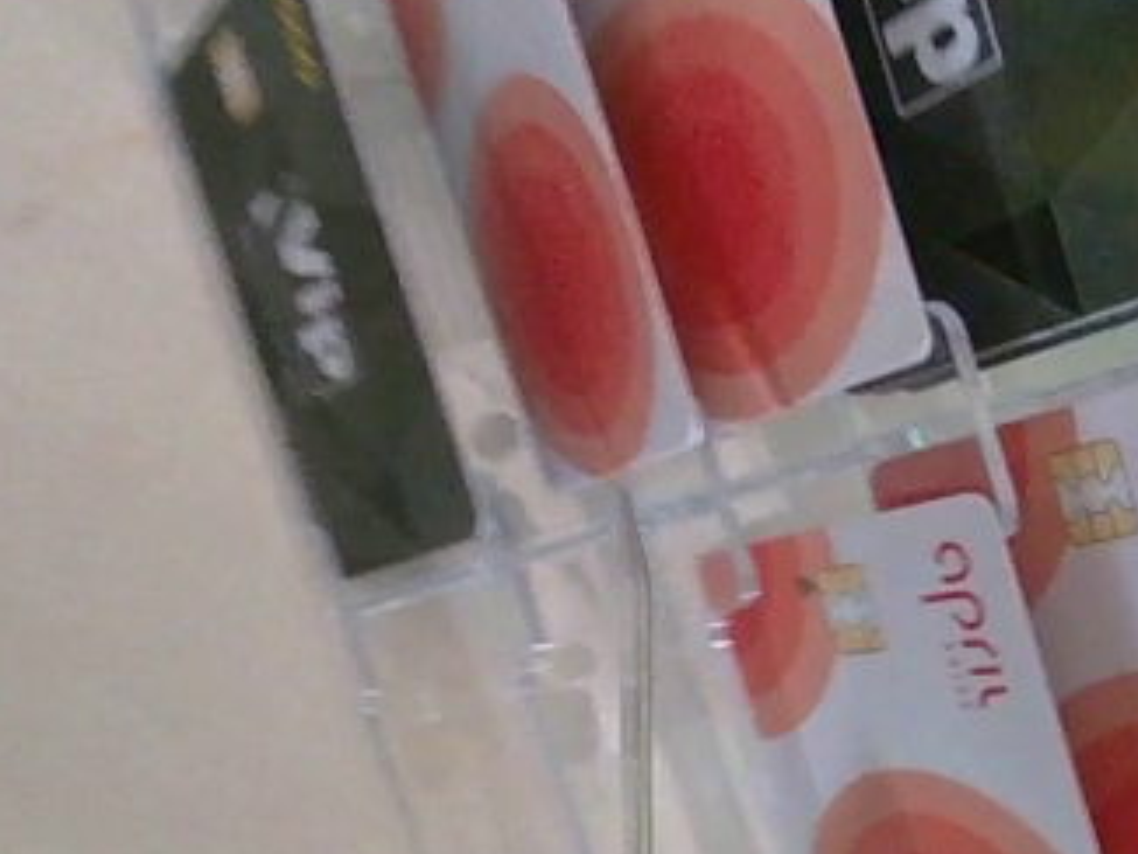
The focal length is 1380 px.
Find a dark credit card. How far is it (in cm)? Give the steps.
Location: (253, 92)
Endpoints: (225, 6), (407, 558)
Span in pixels = sqrt((407 - 225)^2 + (558 - 6)^2) = 581 px
Physical span: about 8.4 cm
Distance = focal length * physical span / span in pixels = 1380 * 8.4 / 581 = 20.0 cm
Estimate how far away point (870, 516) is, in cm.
16.6
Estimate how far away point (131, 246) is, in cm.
22.4
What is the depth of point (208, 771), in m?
0.23
